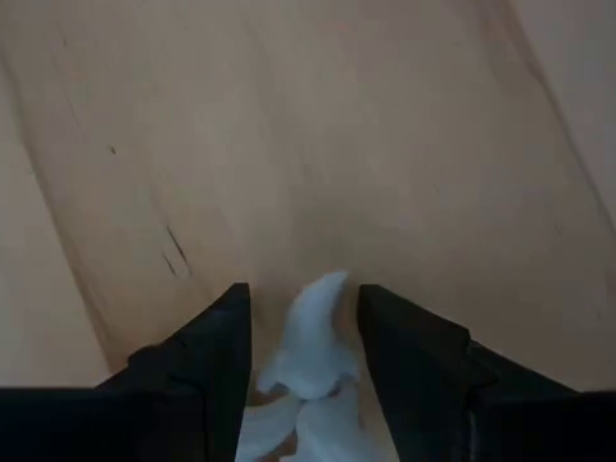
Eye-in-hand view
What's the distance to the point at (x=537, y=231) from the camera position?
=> Around 4.1 in
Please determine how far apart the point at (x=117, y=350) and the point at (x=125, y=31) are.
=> Around 3.3 in
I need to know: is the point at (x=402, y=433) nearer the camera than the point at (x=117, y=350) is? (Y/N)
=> Y
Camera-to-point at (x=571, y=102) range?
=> Around 4.1 in
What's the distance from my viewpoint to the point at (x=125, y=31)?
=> Around 4.2 in
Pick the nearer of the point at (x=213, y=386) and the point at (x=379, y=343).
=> The point at (x=213, y=386)
